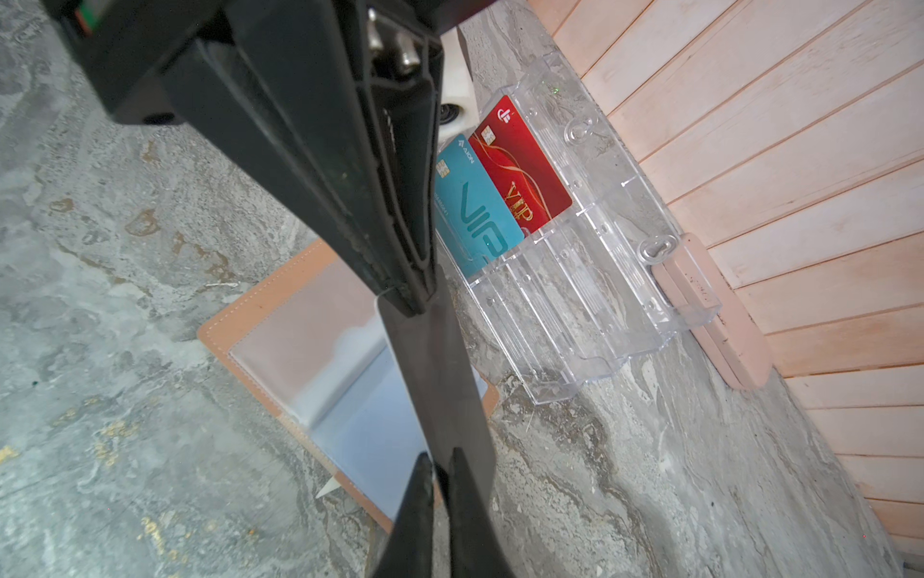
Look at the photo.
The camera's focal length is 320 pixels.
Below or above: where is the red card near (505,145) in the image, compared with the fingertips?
above
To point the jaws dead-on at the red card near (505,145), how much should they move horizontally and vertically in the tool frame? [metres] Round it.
right by 0.04, then up by 0.07
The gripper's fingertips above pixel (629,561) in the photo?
yes
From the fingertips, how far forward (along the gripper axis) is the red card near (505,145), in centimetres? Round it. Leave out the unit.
19
